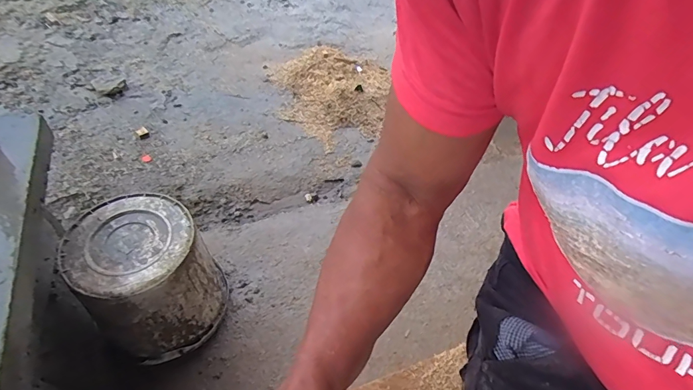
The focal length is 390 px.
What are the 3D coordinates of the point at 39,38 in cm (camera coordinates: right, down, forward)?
(-124.4, -63.6, 158.1)

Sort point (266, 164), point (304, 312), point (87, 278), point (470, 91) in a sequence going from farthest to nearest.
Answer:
point (266, 164) → point (304, 312) → point (87, 278) → point (470, 91)

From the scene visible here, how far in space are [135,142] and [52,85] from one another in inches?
17.08

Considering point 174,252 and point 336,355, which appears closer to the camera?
point 336,355

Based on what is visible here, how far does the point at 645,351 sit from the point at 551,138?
0.148 m

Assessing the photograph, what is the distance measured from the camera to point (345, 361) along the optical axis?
30.3 cm

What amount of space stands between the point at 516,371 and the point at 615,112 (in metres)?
0.248

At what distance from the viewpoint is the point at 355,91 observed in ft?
5.747

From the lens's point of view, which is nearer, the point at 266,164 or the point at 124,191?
the point at 124,191

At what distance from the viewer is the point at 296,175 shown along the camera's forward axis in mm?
1407

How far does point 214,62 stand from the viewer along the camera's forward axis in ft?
6.145

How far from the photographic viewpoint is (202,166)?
52.78 inches

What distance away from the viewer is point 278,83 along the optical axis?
1.816 m

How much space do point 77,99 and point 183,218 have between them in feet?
3.131

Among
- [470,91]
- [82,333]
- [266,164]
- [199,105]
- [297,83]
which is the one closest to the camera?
[470,91]

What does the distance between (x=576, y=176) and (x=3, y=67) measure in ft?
6.277

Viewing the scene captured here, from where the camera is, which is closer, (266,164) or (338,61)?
(266,164)

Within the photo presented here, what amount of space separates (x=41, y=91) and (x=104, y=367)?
109.7cm

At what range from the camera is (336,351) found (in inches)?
11.76

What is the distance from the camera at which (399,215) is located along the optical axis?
32.5 cm

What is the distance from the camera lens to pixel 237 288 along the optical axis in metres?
1.080

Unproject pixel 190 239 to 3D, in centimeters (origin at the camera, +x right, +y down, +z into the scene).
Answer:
(-32.0, 9.1, 80.2)

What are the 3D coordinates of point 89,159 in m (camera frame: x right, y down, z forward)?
(-0.810, -0.112, 1.231)
